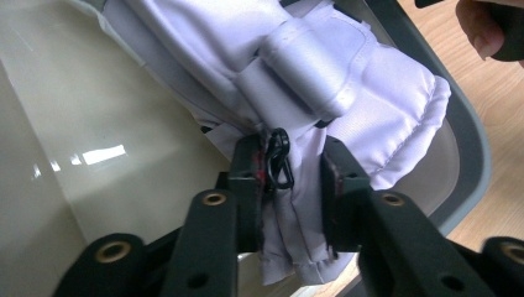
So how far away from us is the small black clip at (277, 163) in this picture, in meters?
Somewhere near 0.09 m.
